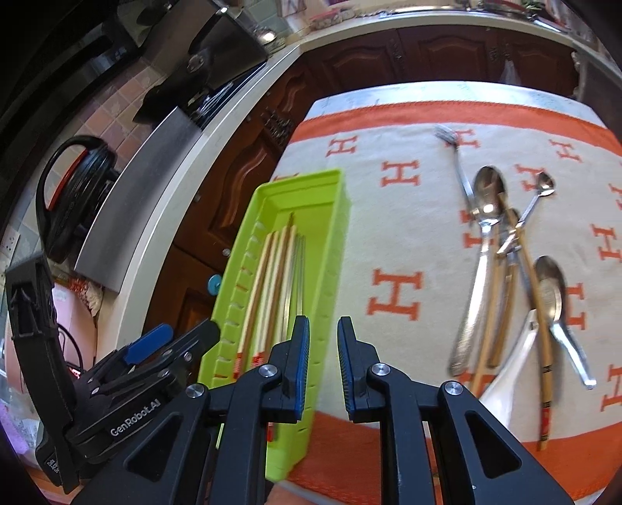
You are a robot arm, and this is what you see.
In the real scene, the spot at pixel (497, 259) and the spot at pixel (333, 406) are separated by 198 millimetres, point to point.
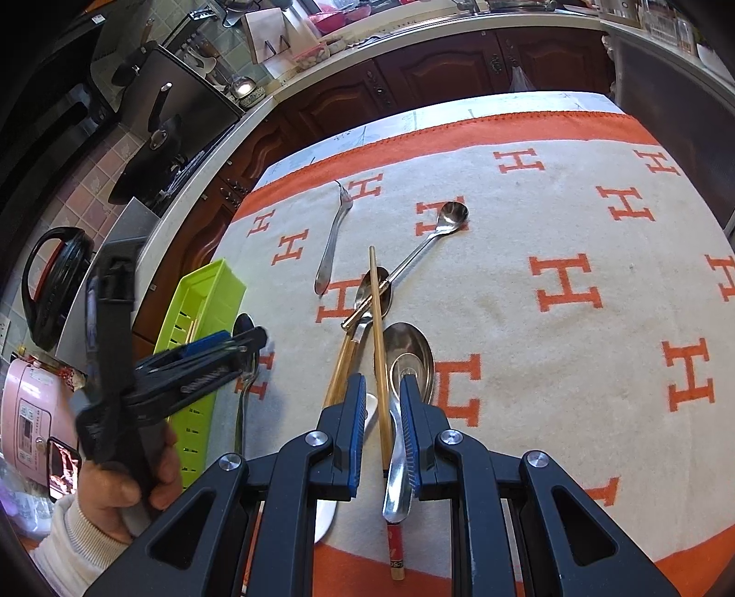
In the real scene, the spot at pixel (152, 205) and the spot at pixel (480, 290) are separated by 728 millimetres, point to point.
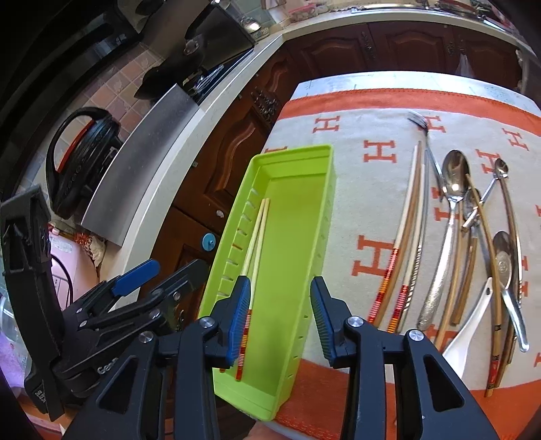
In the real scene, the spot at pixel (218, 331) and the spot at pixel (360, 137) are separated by 305 millimetres, point to point.
